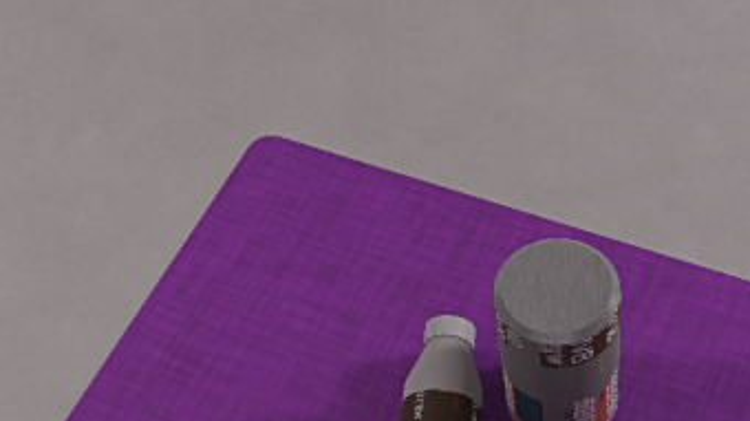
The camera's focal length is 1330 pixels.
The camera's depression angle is 52 degrees.
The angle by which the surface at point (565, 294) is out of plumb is 90 degrees.
